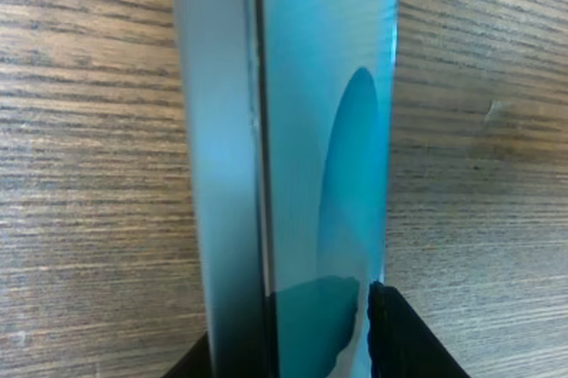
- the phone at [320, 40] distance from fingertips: 55 mm.
